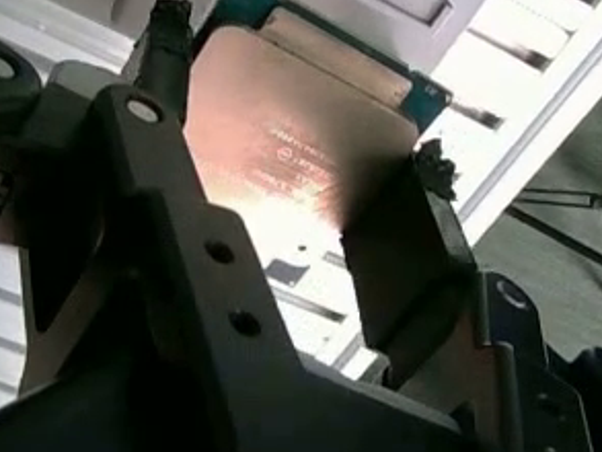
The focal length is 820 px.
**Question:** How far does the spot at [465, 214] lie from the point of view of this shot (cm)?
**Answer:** 48.3cm

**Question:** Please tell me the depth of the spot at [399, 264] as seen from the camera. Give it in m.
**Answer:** 0.140m

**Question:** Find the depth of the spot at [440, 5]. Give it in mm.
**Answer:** 386mm

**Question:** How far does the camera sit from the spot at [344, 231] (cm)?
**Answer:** 15.7cm

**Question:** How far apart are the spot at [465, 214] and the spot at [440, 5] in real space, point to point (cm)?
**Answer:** 14.0cm

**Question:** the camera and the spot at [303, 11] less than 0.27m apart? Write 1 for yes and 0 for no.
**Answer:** 1

